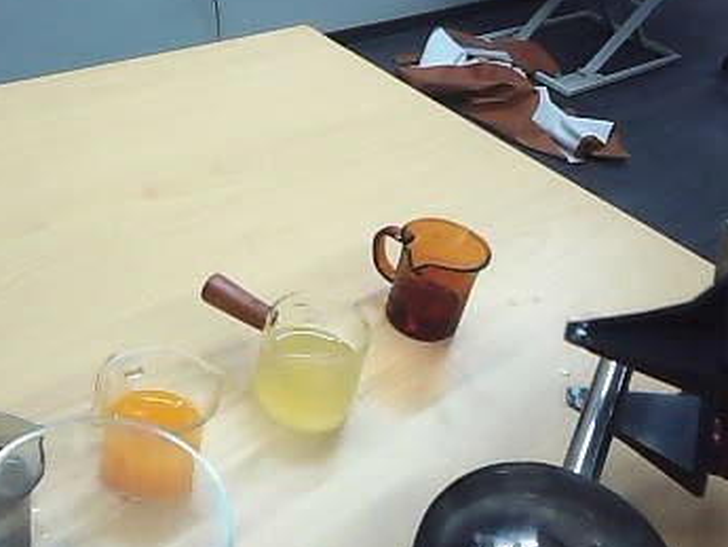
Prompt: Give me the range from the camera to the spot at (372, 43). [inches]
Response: 120.3

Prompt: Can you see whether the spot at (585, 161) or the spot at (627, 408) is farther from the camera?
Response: spot at (585, 161)

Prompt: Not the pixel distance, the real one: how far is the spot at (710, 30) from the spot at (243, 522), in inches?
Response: 148.1

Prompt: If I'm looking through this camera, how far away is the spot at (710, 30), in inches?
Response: 150.2

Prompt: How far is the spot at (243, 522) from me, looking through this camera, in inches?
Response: 19.2

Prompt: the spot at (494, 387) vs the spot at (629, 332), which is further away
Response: spot at (494, 387)

